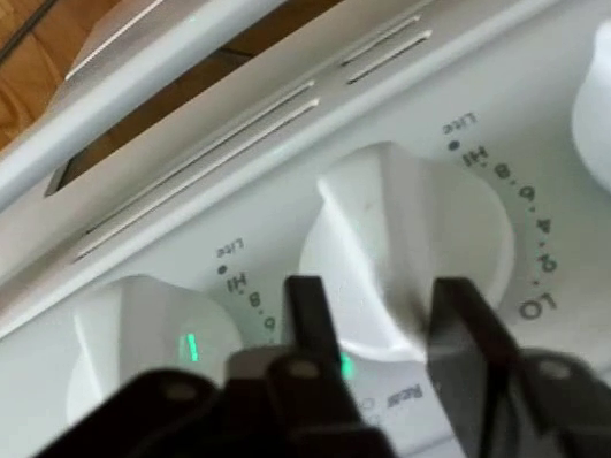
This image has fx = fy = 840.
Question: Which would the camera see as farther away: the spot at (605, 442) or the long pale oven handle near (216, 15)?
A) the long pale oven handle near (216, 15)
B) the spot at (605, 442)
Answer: A) the long pale oven handle near (216, 15)

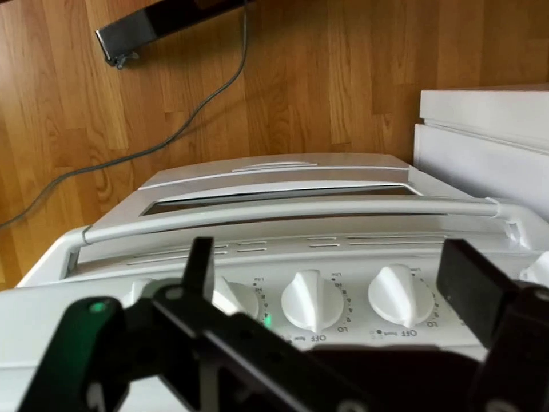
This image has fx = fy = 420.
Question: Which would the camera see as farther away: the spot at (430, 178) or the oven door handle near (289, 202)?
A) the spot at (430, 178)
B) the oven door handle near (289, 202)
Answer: A) the spot at (430, 178)

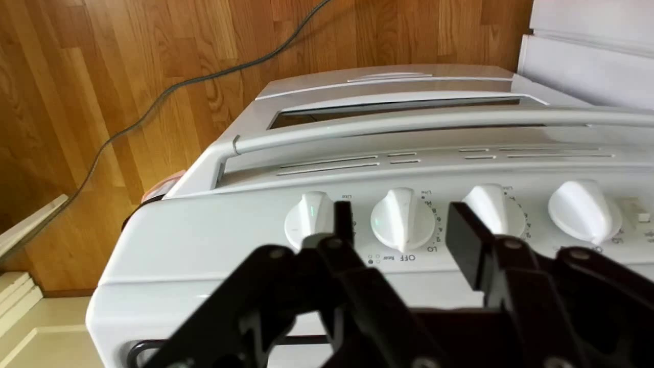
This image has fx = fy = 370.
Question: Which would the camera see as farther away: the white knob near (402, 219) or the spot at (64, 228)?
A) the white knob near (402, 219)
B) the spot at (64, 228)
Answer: B) the spot at (64, 228)

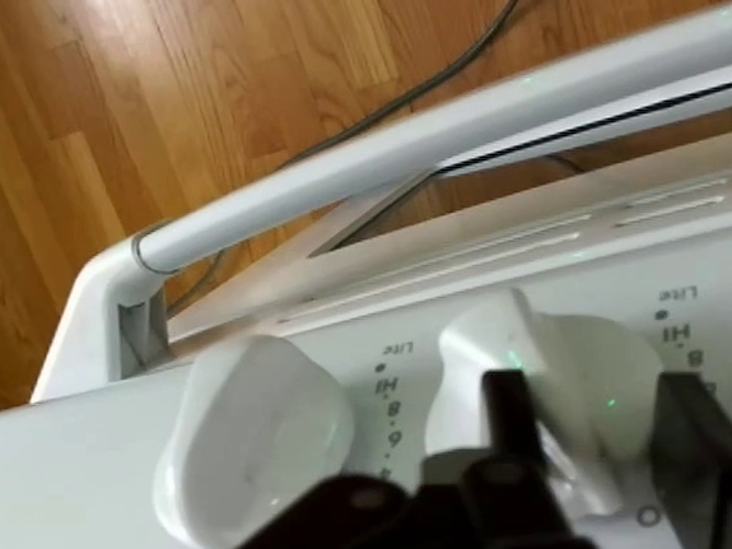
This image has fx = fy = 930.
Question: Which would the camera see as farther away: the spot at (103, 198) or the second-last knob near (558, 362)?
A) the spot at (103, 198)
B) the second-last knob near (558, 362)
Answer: A) the spot at (103, 198)

